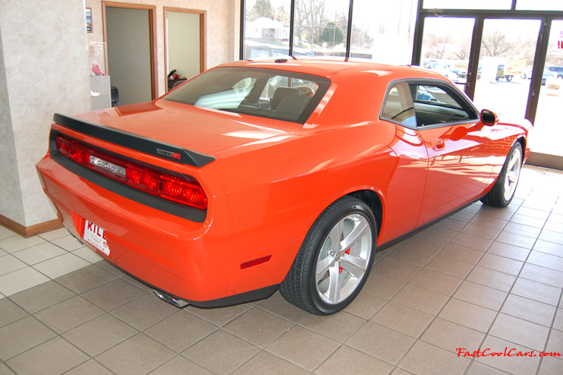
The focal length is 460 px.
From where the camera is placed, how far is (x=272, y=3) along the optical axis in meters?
10.2

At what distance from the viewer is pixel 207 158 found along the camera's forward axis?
6.48 ft

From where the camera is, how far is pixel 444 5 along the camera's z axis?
7.76m

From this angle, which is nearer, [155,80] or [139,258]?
[139,258]

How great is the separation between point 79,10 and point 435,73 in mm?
2942

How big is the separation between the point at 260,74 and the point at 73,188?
1.41 meters

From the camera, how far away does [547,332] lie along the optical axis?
276 cm

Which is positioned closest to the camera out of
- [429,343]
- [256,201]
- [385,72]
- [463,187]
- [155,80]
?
[256,201]

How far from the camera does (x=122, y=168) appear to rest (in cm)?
230

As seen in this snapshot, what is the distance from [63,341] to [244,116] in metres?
1.58

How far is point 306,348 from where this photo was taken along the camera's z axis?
2505mm

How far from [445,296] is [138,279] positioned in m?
2.00

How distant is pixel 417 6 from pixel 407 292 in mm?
6388

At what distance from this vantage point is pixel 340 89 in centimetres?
277

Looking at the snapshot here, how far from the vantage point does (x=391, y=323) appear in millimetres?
2770

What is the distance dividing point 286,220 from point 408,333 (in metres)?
1.07

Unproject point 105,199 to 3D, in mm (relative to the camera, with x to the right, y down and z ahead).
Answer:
(-857, 57, 2284)

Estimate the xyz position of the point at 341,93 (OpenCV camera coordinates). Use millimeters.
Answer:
(356, -560, 2762)

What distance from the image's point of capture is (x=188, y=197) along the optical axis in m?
2.06

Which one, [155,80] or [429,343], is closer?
[429,343]

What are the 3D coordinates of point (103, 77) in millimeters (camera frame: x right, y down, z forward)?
(-2455, -1524, 6441)

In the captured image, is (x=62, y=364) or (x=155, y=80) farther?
(x=155, y=80)

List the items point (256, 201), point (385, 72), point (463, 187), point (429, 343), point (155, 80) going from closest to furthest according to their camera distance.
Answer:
point (256, 201) → point (429, 343) → point (385, 72) → point (463, 187) → point (155, 80)
